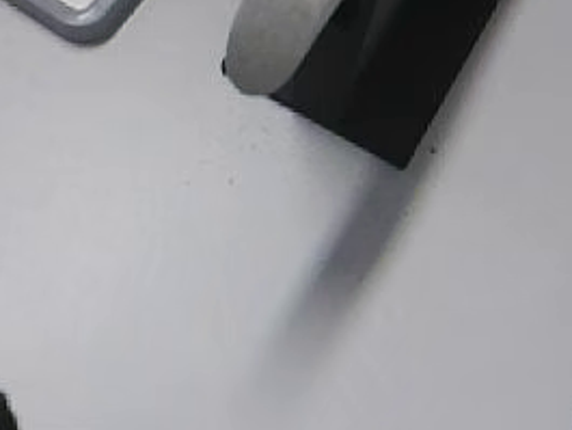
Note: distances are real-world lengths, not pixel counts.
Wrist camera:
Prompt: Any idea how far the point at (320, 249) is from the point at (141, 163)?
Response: Approximately 7.1 cm.

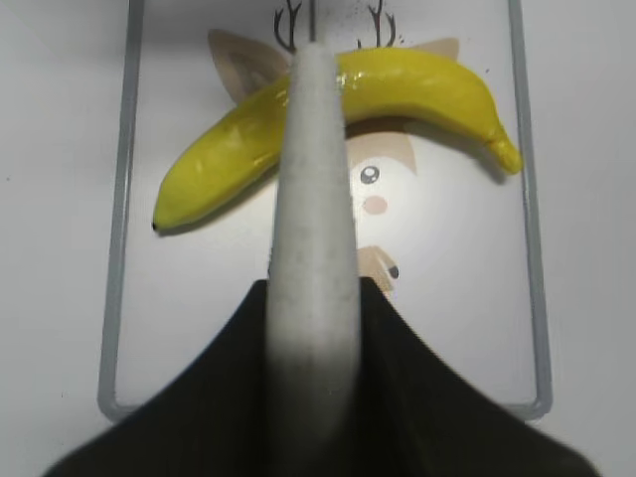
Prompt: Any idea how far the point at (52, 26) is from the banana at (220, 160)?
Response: Approximately 14.0 cm.

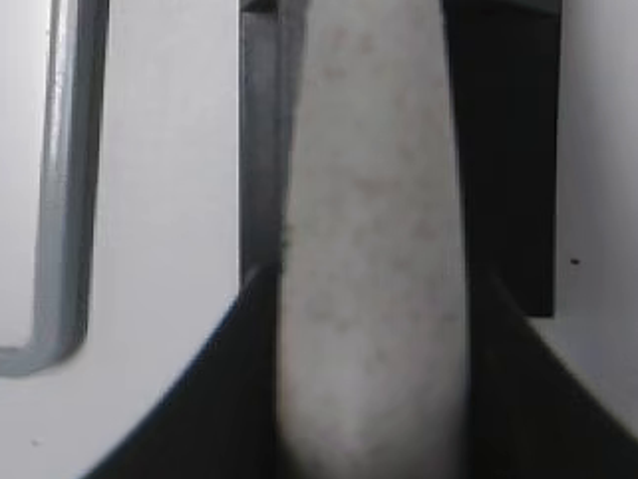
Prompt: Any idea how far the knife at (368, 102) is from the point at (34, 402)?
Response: Approximately 19.9 cm.

